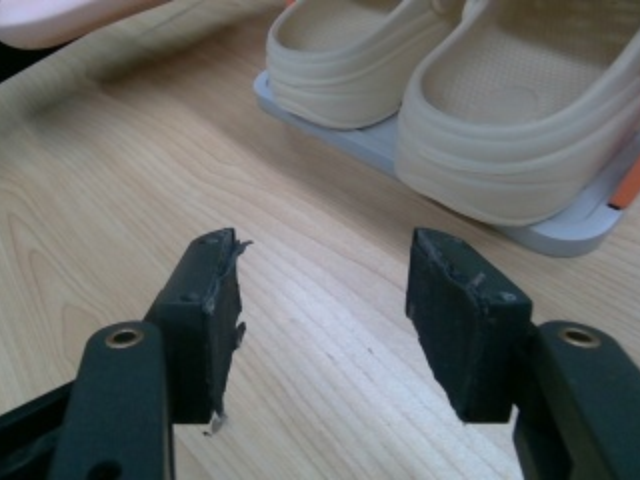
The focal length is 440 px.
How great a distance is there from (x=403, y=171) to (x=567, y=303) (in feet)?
0.297

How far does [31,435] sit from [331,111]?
218 mm

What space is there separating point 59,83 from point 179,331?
1.398ft

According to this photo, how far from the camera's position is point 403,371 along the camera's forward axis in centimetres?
18.4

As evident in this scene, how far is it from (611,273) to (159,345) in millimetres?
199

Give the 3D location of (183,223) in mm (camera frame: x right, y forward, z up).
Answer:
(-82, 256, 10)

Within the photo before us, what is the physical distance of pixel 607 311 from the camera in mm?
187

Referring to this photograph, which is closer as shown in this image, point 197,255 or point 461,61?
point 197,255

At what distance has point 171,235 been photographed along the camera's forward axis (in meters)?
0.251

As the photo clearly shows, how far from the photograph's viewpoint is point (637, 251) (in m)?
0.202

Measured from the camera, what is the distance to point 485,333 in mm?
74

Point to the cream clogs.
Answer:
(467,121)

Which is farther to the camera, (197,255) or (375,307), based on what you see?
(375,307)

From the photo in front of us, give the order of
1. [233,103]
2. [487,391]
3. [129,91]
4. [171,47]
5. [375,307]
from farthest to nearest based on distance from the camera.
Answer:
[171,47]
[129,91]
[233,103]
[375,307]
[487,391]

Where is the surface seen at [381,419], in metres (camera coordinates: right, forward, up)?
(0.024, 0.174, -0.071)

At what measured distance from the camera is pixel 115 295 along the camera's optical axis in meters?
0.231

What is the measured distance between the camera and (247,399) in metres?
0.186

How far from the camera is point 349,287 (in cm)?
21.2
